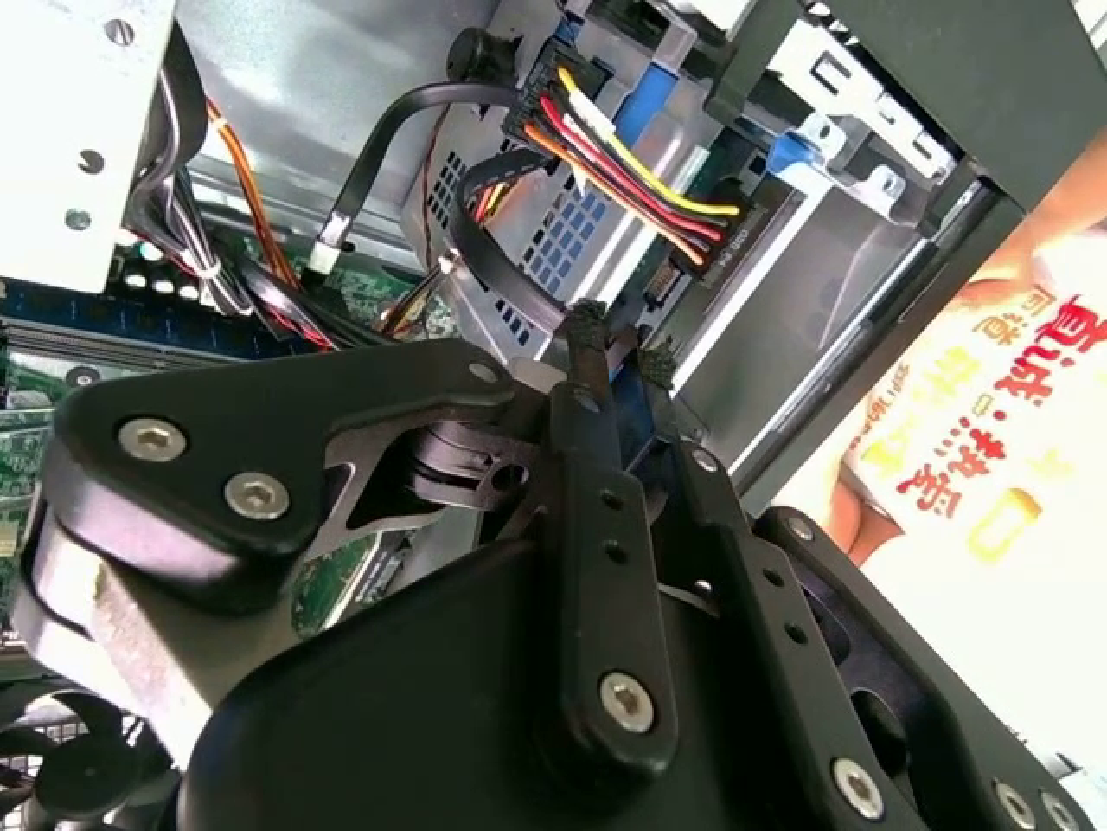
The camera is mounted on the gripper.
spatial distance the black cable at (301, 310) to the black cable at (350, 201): 4.0 cm
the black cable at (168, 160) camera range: 14.8 cm
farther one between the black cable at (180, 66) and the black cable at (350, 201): the black cable at (350, 201)
